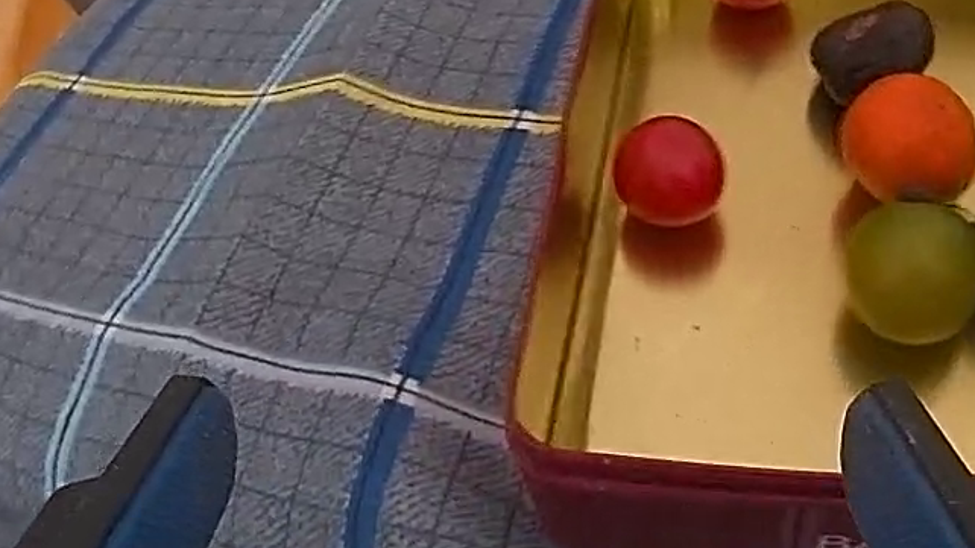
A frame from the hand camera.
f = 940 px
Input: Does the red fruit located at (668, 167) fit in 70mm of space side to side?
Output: Yes
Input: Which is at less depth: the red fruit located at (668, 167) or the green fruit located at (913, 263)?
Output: The green fruit
